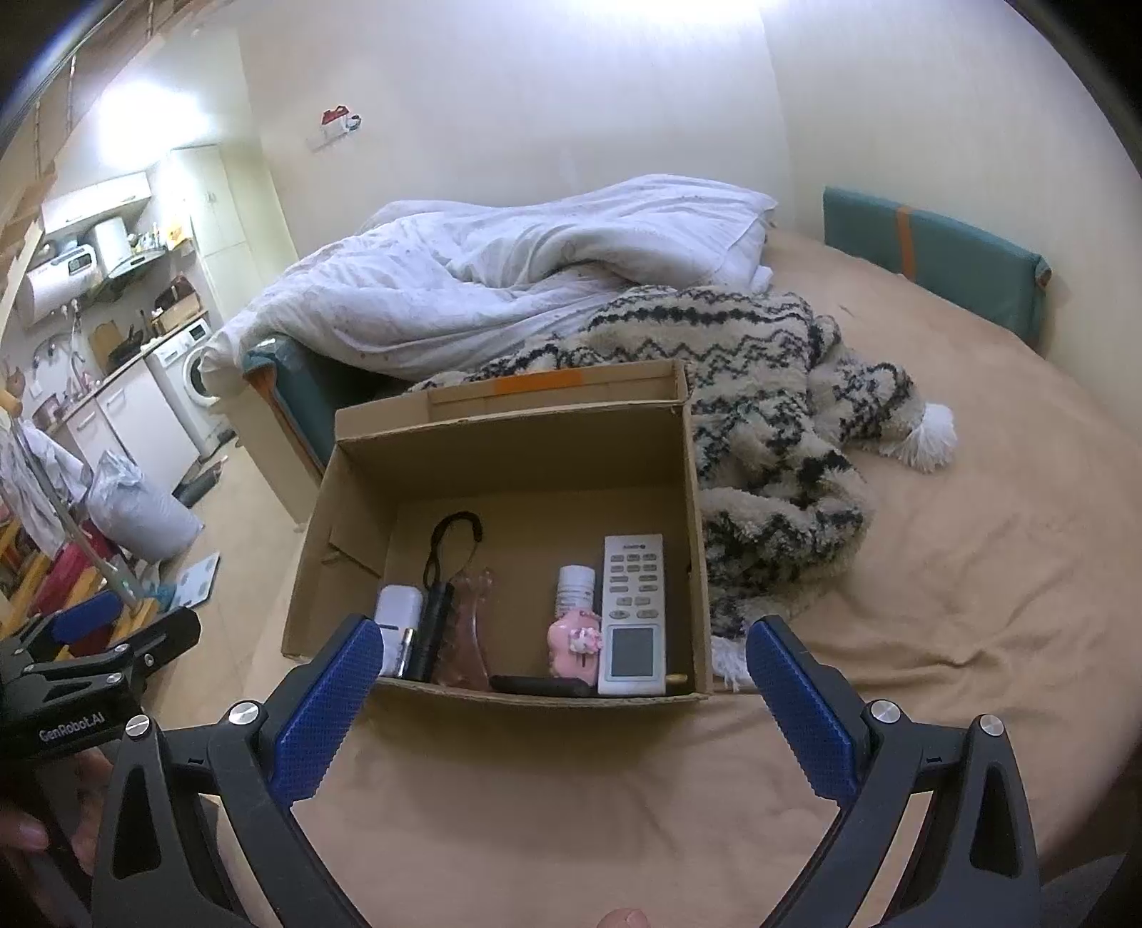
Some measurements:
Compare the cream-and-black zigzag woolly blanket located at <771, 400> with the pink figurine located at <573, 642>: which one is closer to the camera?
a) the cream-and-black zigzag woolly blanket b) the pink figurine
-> b
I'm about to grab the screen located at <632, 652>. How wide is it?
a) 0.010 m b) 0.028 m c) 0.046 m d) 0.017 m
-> b
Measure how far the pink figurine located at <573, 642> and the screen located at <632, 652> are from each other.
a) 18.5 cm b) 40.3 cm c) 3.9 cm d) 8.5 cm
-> c
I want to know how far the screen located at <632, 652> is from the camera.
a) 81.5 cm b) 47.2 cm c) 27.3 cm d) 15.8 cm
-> c
